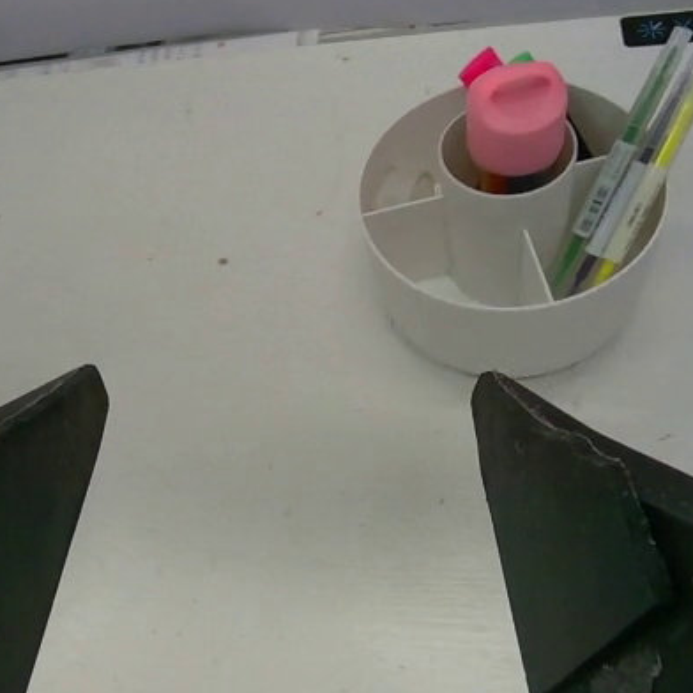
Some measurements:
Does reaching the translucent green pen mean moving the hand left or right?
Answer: right
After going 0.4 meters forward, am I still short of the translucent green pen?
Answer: no
